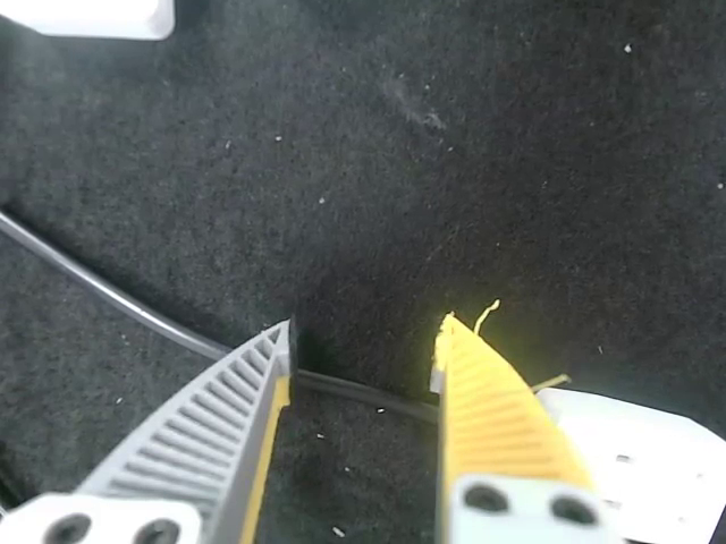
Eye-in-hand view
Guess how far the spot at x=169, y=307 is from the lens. 126 mm
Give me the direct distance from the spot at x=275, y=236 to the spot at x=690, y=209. 110 mm
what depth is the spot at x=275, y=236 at 127 mm
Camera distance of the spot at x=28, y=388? 125 mm
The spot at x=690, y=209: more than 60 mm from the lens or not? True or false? true
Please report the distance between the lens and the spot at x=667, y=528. 125 mm
